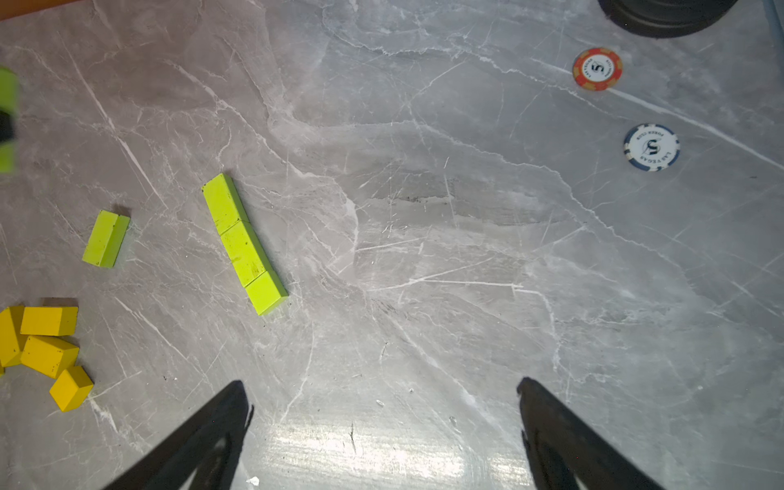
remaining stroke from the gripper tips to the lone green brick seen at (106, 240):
22.5 cm
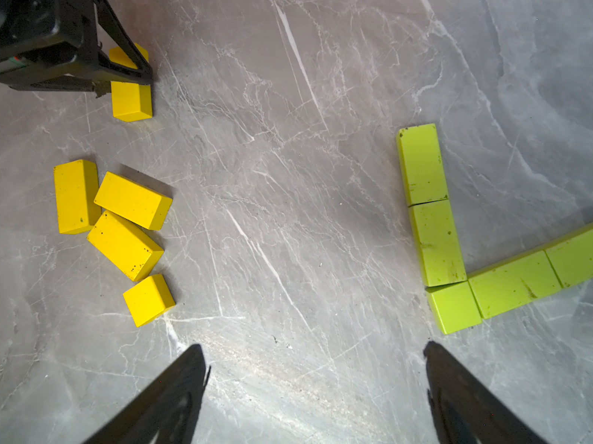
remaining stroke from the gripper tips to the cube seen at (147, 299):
9.8 cm
